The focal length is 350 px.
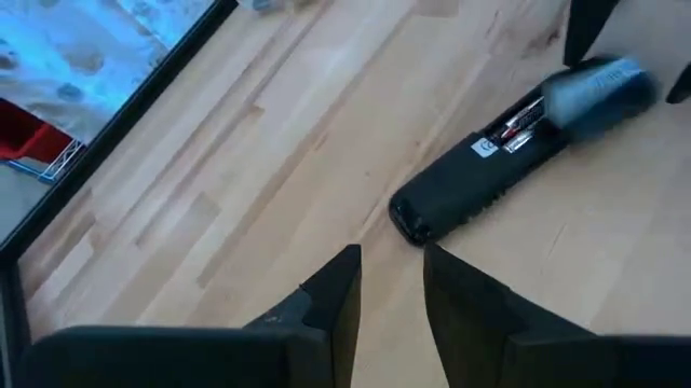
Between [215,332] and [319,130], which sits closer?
[215,332]

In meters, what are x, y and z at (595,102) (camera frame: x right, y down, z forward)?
(0.130, -0.049, 0.182)

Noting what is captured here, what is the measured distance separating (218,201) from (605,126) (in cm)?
29.1

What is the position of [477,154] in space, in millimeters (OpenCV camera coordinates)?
(72, -24, 196)

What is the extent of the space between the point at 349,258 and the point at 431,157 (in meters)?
0.161

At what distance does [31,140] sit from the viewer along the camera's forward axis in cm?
116.9

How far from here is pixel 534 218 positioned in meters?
0.187

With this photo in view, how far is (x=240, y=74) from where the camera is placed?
1.354 ft

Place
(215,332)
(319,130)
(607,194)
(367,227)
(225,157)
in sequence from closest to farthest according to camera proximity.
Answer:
(215,332)
(607,194)
(367,227)
(319,130)
(225,157)

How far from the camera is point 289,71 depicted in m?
0.368

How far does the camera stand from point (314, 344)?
4.9 centimetres

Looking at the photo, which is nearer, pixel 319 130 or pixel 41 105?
pixel 319 130

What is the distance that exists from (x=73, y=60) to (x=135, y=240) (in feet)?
3.749

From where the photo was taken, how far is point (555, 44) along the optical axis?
233mm

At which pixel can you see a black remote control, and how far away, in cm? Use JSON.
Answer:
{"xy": [475, 183], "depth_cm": 19.1}

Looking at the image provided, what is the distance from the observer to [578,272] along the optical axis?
0.167 m

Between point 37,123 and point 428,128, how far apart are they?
1.493 meters

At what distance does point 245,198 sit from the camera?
0.303 metres
